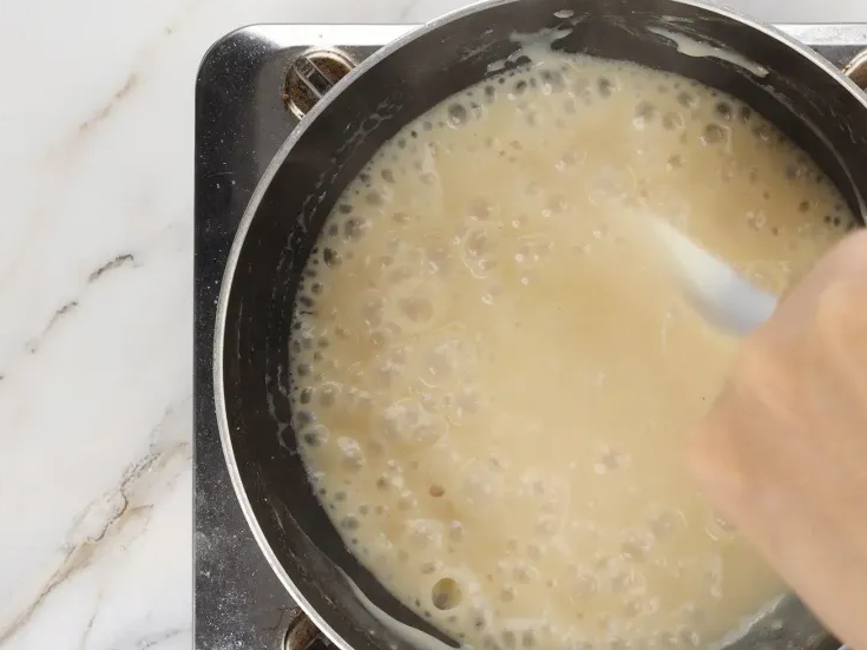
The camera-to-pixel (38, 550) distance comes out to 0.413 meters.
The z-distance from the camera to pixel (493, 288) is 0.385 meters.
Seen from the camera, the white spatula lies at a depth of 0.384 meters.
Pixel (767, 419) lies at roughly 0.290 meters from the camera.
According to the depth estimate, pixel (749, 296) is 0.379 meters from the camera.
